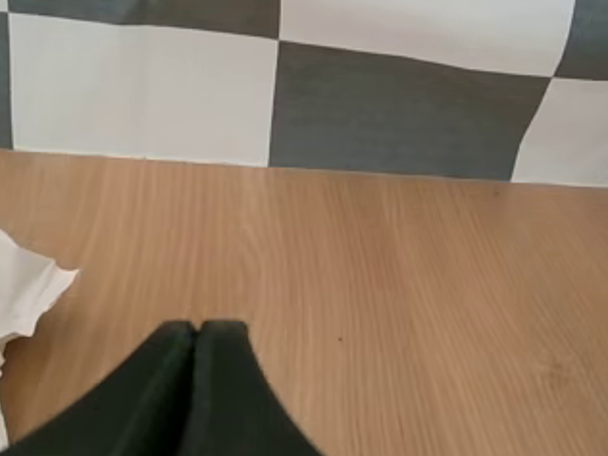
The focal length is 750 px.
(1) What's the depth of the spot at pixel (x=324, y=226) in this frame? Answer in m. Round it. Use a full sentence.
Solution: The spot at pixel (x=324, y=226) lies at roughly 0.43 meters from the camera.
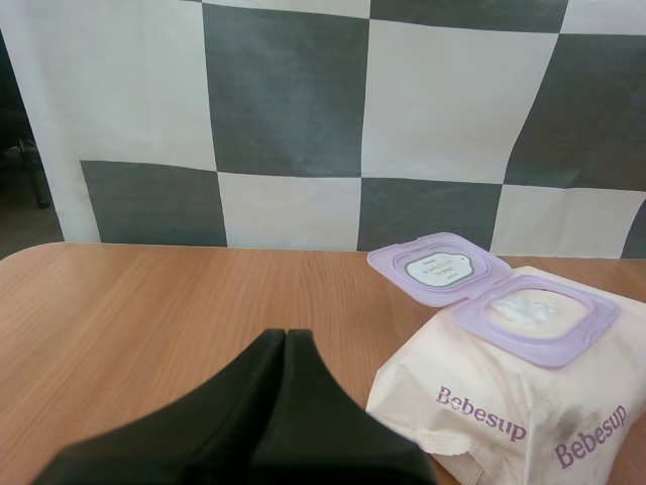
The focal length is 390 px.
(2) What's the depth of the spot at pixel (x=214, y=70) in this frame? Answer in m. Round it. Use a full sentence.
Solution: The spot at pixel (x=214, y=70) lies at roughly 0.38 meters from the camera.
